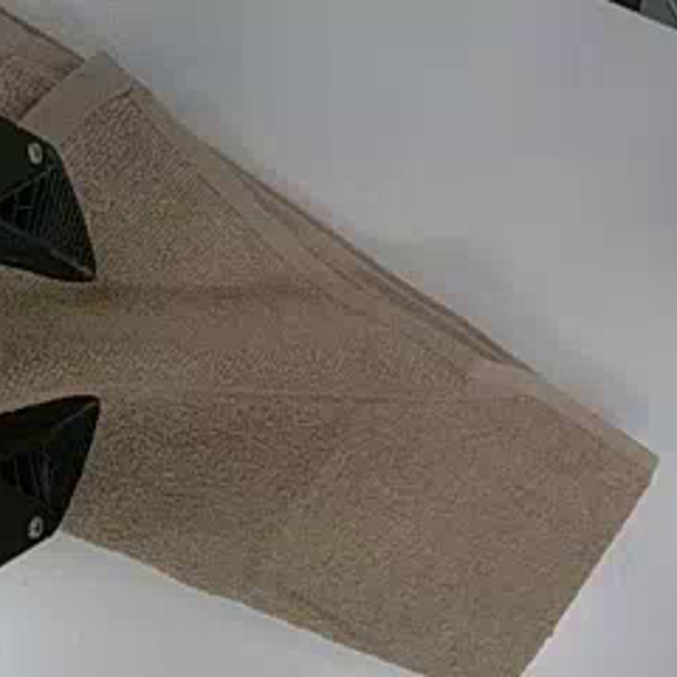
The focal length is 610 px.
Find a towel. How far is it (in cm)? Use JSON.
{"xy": [379, 466], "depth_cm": 30.6}
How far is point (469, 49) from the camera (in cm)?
28.9
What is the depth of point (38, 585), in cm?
28.6
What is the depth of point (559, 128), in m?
0.314
